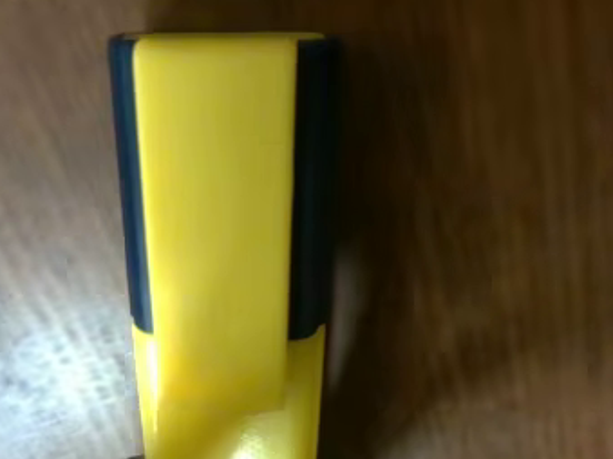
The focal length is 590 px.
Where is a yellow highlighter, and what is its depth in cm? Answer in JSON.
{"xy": [217, 257], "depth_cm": 6.3}
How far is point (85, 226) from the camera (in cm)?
8.2
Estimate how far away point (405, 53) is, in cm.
6.7
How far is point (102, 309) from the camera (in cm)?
8.7
